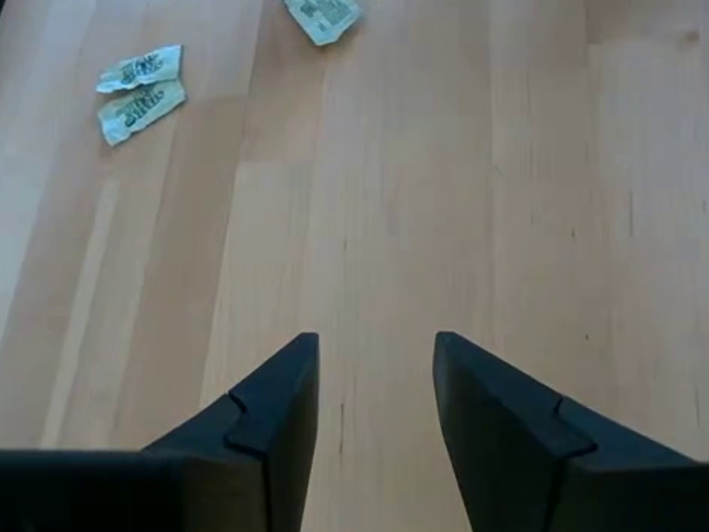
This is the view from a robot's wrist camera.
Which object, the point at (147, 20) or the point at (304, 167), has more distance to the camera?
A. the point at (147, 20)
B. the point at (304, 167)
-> A. the point at (147, 20)
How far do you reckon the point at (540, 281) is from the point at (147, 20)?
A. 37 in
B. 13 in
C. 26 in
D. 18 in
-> B. 13 in
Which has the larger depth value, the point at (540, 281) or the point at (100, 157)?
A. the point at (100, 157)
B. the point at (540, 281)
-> A. the point at (100, 157)
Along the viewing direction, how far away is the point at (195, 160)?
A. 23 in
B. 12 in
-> B. 12 in
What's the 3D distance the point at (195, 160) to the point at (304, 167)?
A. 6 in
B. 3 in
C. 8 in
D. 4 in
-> B. 3 in
